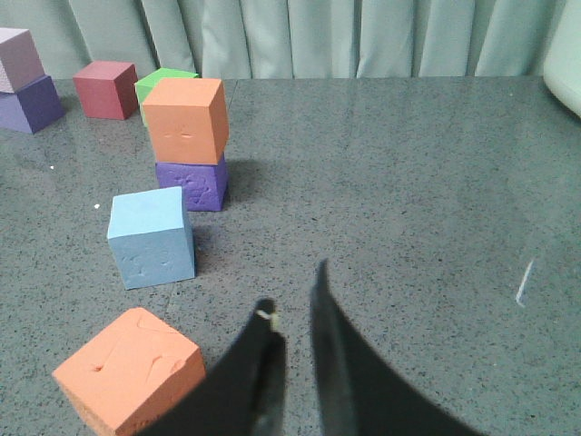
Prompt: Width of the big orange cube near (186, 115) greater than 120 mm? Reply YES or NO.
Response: NO

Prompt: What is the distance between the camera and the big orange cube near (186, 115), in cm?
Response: 39.9 cm

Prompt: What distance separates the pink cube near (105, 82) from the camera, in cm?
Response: 59.6 cm

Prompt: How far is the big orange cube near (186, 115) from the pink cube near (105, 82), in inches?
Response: 10.3 in

